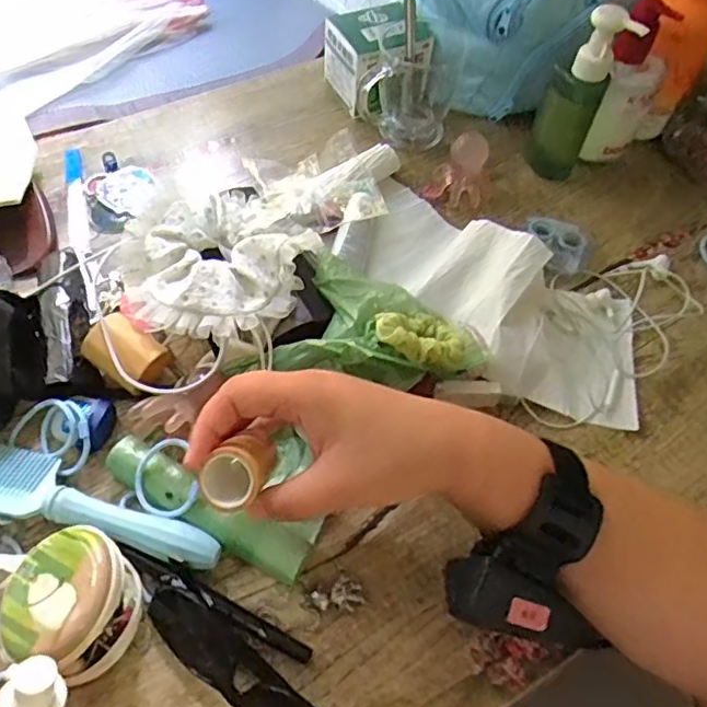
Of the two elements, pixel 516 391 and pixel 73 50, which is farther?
pixel 73 50

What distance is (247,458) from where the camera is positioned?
328 mm

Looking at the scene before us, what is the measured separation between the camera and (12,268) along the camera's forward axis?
0.501m

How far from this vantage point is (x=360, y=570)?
1.325 ft

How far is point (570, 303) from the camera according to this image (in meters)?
0.514

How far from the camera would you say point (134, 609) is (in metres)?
0.371

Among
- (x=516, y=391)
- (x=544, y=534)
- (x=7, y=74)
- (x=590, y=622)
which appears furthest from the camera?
(x=7, y=74)

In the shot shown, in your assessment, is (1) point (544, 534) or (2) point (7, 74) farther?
(2) point (7, 74)

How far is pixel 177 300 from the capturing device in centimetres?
42.6

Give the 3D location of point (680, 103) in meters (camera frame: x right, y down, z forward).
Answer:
(0.311, -0.239, 0.584)

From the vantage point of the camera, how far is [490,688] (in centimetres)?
38.0

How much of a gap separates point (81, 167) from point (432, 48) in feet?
1.191

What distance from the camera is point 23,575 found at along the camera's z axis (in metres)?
0.356

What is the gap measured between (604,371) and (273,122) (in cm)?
39.5

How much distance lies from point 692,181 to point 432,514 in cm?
42.7

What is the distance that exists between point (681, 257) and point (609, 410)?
183 mm

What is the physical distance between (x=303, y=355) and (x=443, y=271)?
15.1cm

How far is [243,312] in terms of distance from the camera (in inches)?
16.90

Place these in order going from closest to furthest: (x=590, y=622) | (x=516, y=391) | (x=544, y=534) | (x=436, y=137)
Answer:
(x=544, y=534)
(x=590, y=622)
(x=516, y=391)
(x=436, y=137)

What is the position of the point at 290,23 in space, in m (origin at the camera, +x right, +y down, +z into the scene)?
(-0.111, -0.580, 1.031)

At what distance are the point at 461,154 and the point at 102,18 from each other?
29.31 inches

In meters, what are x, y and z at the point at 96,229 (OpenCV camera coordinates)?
(-0.228, -0.110, 0.532)

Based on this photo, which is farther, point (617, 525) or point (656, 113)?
point (656, 113)
